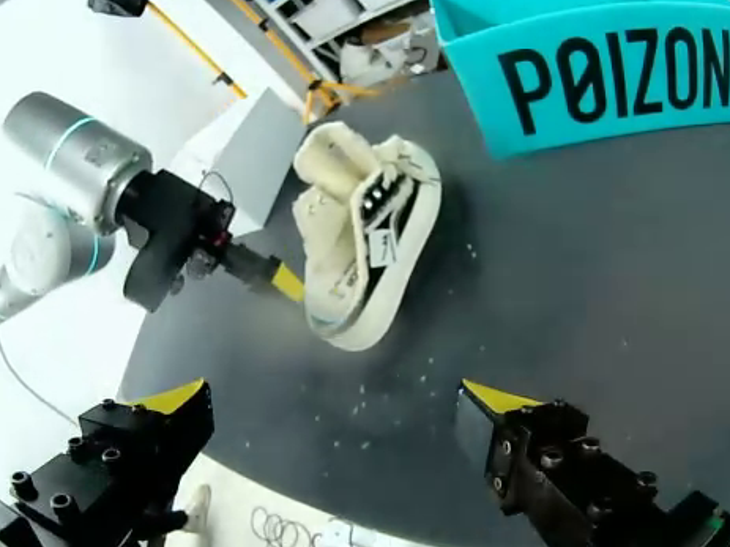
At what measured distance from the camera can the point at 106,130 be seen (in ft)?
0.723

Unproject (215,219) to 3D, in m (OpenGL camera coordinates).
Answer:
(-0.124, 0.045, -0.255)

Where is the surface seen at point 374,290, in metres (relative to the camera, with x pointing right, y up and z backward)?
(0.008, -0.015, -0.301)

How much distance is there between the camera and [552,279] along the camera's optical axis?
0.842 ft

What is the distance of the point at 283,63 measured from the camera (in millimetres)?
2004

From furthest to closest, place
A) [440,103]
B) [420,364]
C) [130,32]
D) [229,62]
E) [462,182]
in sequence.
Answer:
[229,62]
[130,32]
[440,103]
[462,182]
[420,364]

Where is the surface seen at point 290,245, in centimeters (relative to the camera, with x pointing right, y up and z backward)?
(-11.0, 4.2, -48.8)

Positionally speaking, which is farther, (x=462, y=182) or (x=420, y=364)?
(x=462, y=182)

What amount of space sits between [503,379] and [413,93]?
50.3cm

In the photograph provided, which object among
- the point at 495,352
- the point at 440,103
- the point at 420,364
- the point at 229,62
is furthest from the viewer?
the point at 229,62

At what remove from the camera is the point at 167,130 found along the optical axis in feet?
4.971

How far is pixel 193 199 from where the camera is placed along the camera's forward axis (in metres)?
0.255

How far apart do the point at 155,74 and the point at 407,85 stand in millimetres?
1736

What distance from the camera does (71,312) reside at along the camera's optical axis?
1.060 metres

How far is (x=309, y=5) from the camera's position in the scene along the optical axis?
1728mm

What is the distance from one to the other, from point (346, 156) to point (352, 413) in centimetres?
25.1

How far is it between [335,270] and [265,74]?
2252 mm

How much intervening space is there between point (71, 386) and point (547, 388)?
1.718m

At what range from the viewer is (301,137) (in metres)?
0.678

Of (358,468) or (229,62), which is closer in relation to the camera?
(358,468)

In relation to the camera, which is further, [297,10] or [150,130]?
[297,10]

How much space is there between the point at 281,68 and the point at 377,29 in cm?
77.5

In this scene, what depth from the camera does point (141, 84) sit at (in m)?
1.339
